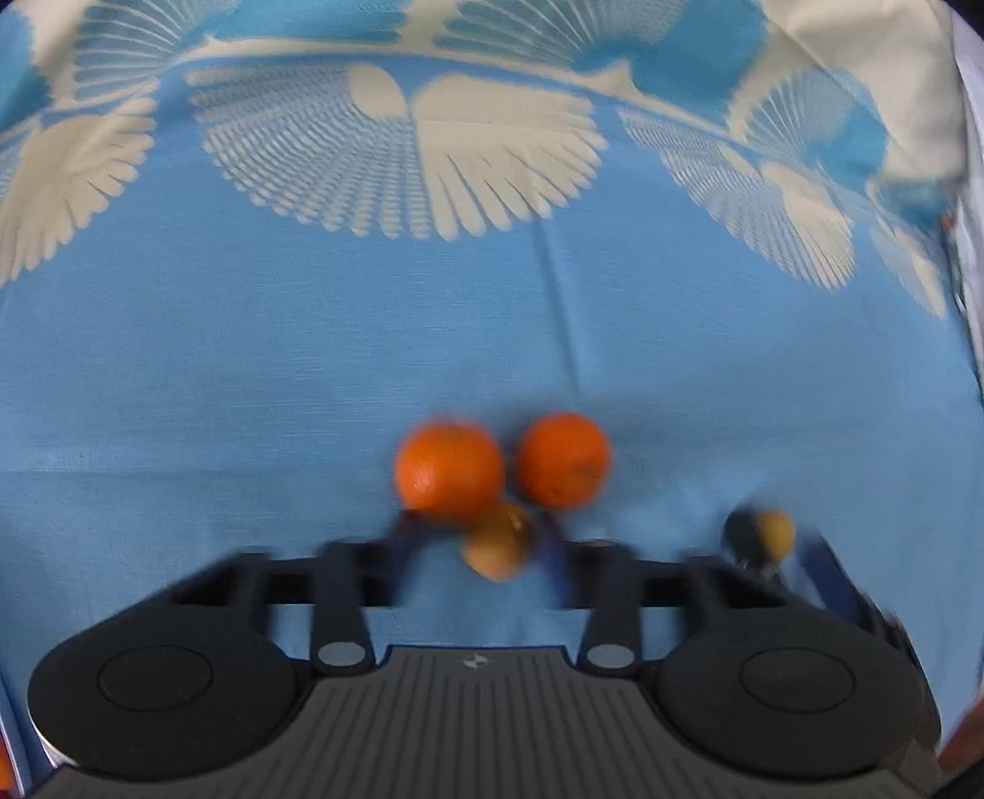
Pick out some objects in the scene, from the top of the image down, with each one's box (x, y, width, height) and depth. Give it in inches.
1. orange fruit: [517, 413, 94, 97]; 6.2 in
2. orange fruit: [395, 421, 110, 103]; 5.7 in
3. orange fruit: [462, 502, 69, 79]; 5.9 in
4. orange fruit: [756, 510, 40, 54]; 6.3 in

